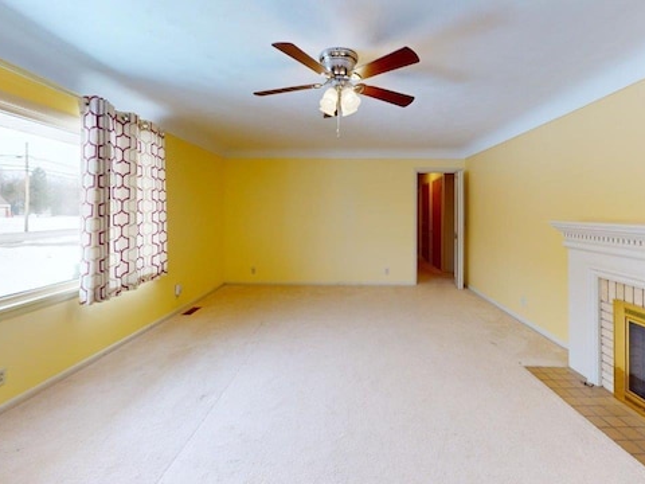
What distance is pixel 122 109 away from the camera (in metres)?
3.21

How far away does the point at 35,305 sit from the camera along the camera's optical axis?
2.35 metres

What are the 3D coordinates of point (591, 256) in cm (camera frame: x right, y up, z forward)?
(199, -10, 227)

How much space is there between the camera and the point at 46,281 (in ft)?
8.42

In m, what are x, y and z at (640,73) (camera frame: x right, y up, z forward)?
(2.13, 1.13, 2.04)

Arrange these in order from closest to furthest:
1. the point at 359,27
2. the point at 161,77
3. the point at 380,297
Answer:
the point at 359,27
the point at 161,77
the point at 380,297

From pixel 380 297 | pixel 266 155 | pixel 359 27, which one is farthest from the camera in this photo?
pixel 266 155

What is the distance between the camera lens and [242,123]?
397 centimetres

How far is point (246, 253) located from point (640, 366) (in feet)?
16.5

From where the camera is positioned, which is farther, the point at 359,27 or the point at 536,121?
the point at 536,121

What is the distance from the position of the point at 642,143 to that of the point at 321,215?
4.14 metres

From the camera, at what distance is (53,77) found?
2.44 m

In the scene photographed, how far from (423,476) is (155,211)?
10.3 ft

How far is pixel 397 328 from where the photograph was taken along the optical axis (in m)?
3.44

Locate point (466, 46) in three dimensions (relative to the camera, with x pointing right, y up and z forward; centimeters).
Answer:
(94, 126, 206)

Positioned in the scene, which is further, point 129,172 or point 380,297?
point 380,297

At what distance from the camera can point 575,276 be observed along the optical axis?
2.43 metres

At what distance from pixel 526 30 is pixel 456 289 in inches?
155

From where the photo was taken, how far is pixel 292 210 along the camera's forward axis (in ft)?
18.5

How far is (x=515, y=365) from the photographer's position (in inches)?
99.9

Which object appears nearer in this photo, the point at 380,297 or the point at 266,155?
the point at 380,297

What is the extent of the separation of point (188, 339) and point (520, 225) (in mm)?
3700

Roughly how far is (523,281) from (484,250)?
3.54 ft
